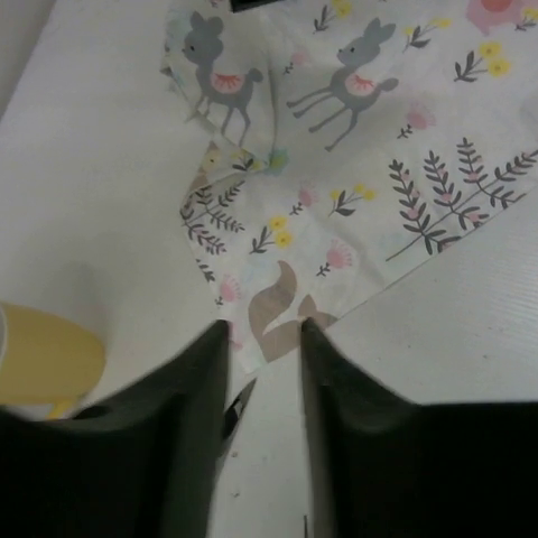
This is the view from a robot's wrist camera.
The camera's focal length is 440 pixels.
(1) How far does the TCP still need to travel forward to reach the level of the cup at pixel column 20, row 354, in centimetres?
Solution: 7.9 centimetres
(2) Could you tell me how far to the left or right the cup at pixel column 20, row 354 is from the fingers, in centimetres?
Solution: left 18.4 centimetres
